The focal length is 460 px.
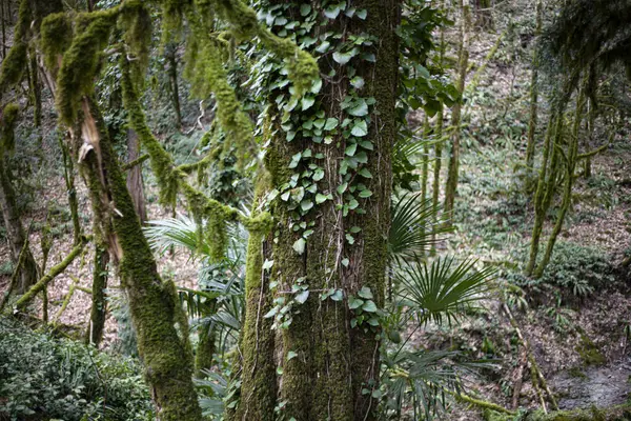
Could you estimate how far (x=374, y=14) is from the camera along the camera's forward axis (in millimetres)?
2947

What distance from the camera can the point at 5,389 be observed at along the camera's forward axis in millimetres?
4352

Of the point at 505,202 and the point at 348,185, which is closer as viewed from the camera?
the point at 348,185

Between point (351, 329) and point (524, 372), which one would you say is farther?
point (524, 372)

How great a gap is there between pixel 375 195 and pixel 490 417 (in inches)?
174

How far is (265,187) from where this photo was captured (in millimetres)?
3145

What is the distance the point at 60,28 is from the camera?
82.9 inches

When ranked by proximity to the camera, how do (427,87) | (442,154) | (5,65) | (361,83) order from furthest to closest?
(442,154)
(427,87)
(361,83)
(5,65)

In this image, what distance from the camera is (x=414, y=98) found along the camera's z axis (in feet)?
13.6

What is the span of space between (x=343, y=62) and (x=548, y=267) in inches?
287

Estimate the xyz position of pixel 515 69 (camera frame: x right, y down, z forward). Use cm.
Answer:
(583, -409, 1337)

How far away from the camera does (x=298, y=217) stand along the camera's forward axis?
3.00 m

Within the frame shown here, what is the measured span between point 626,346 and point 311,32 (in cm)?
765

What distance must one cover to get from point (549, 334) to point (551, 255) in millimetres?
1654

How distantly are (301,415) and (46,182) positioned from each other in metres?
10.2

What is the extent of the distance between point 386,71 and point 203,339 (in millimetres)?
3945

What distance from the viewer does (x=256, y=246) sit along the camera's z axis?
3.19 metres

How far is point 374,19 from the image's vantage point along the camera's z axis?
9.68 feet

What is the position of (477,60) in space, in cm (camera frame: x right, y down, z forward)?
(486, -448, 1373)

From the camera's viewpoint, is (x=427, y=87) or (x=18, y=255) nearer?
(x=427, y=87)

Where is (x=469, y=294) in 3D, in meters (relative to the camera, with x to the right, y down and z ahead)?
(1.24, 0.67, 3.68)

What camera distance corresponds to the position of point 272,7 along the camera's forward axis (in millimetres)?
2939

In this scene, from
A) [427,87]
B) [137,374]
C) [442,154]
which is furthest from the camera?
[442,154]
